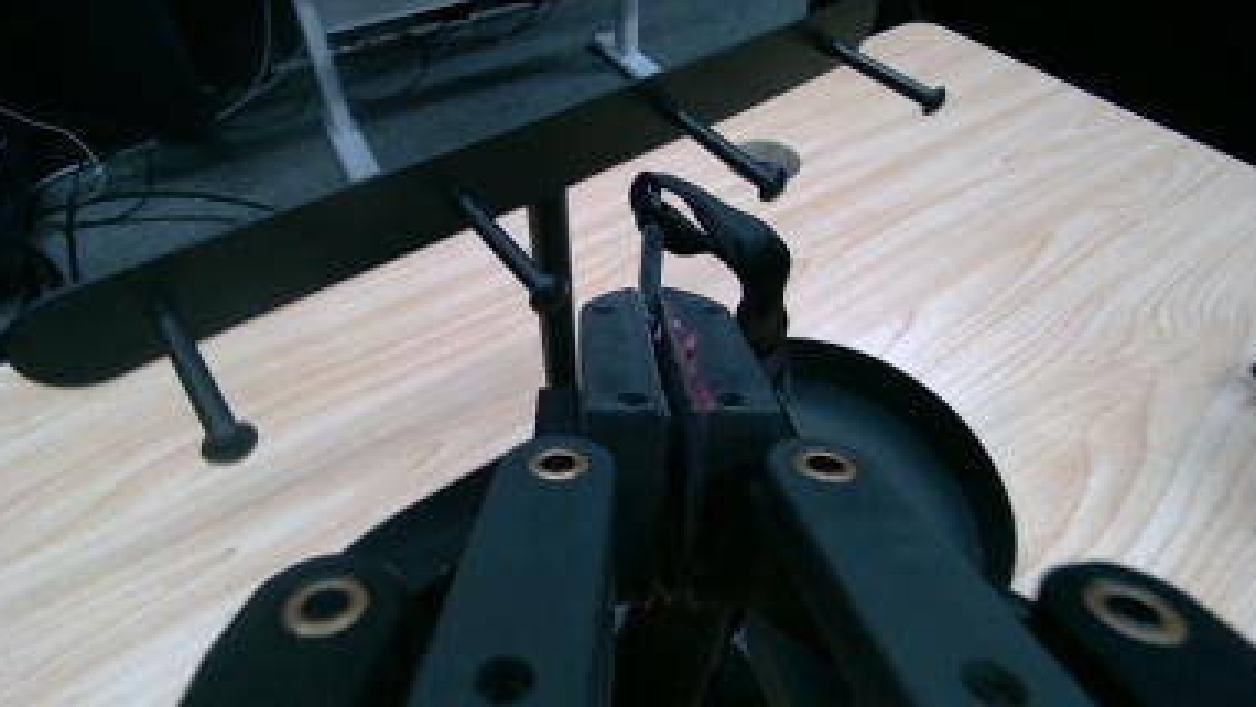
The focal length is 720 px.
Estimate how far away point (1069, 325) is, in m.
0.371
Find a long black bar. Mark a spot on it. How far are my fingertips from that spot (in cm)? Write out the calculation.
Where the fingertips would meet: pixel (640, 358), depth ≈ 11.4 cm
Long black bar: pixel (84, 335), depth ≈ 13.4 cm
Forward = object depth - fingertip depth = 13.4 - 11.4 = 2.0 cm
Right of the fingertips ≈ -10.3 cm
Down from the fingertips ≈ -0.3 cm
Distance = sqrt(forward^2 + right^2 + down^2) = sqrt(2.0^2 + (-10.3)^2 + (-0.3)^2) = 10.5 cm
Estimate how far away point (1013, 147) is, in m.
0.476
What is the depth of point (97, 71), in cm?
140.9
